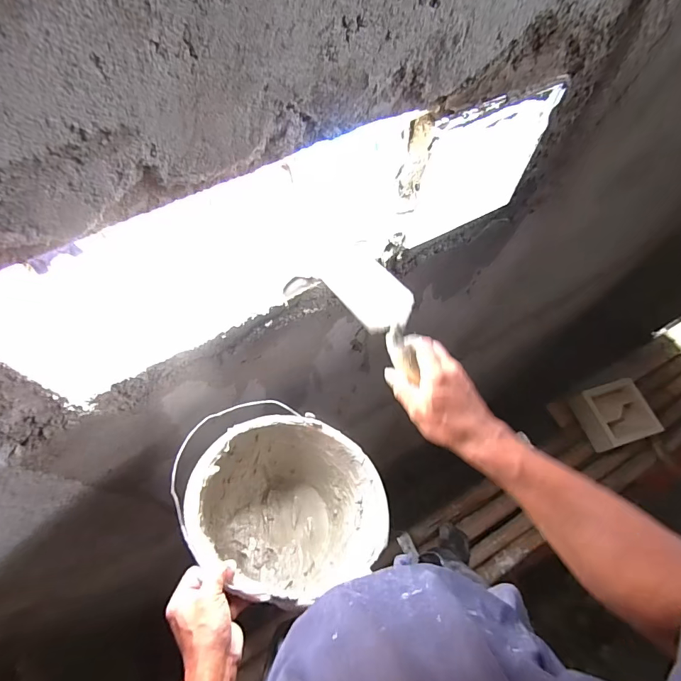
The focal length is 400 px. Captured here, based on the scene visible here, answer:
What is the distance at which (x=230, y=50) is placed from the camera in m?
0.252

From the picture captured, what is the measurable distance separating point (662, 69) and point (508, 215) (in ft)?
0.785

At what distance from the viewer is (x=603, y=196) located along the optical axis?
2.567 feet

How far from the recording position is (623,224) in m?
0.935

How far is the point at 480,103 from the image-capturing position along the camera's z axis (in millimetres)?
420

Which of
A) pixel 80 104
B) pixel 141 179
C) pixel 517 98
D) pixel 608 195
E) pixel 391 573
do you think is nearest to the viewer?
pixel 80 104

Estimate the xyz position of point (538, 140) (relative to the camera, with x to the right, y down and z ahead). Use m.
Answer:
(0.250, -0.252, 0.506)

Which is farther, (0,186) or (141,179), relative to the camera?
(141,179)

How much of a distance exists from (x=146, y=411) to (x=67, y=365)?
0.131 meters

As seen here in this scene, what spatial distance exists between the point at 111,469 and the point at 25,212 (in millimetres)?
488

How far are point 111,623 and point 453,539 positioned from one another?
98.7 centimetres

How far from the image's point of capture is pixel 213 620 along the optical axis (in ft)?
1.406

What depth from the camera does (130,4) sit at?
21.1 centimetres

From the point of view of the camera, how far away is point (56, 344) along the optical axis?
418 mm

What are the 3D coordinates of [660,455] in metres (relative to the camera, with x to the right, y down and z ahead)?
(1.087, 0.390, 1.364)

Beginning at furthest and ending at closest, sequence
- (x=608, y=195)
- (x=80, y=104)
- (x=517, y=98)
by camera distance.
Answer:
1. (x=608, y=195)
2. (x=517, y=98)
3. (x=80, y=104)

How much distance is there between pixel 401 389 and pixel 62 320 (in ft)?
1.220

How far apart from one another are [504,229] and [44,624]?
1435 mm

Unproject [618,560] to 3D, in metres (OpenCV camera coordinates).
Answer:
(0.235, 0.185, 0.338)

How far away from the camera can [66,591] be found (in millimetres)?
1070

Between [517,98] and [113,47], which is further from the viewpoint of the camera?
[517,98]

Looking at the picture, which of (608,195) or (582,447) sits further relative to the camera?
(582,447)

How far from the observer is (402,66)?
0.332 m
